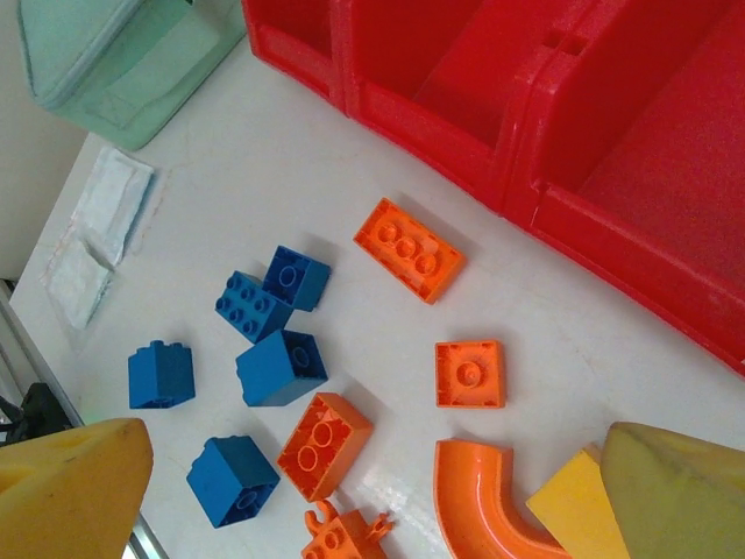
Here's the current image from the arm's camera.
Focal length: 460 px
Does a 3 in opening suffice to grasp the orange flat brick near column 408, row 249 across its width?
yes
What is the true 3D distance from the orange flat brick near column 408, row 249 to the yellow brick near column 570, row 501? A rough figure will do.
Roughly 6 in.
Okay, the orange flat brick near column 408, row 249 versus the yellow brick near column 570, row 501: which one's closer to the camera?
The yellow brick sits closer.
